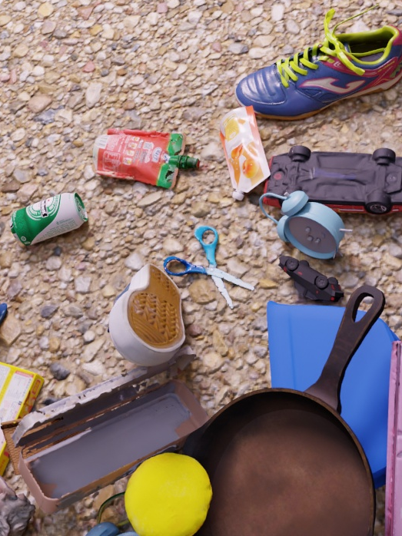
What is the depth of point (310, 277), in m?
0.853
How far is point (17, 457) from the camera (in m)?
0.795
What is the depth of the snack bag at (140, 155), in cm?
101.3
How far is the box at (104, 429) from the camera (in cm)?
77.2
